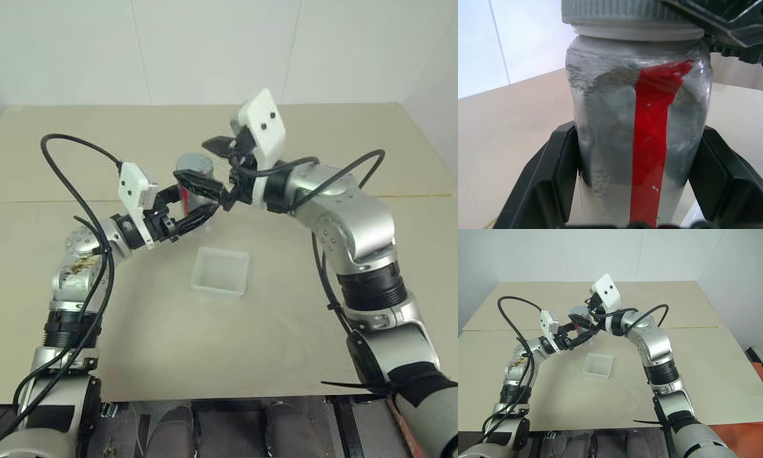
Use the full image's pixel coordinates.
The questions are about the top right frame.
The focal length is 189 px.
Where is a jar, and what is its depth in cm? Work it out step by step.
Position in the image: (615, 143)
Edge pixels: (574, 115), (709, 105)
Size in pixels = √((709 − 574)² + (115 − 105)²) = 135 px
Real size ≈ 4.6 cm
Distance from the camera = focal length × real size ÷ size in pixels = 189 × 4.6 ÷ 135 = 6.4 cm
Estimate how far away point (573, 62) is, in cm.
6.2
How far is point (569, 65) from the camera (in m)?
0.064
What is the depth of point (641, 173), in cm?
6.7
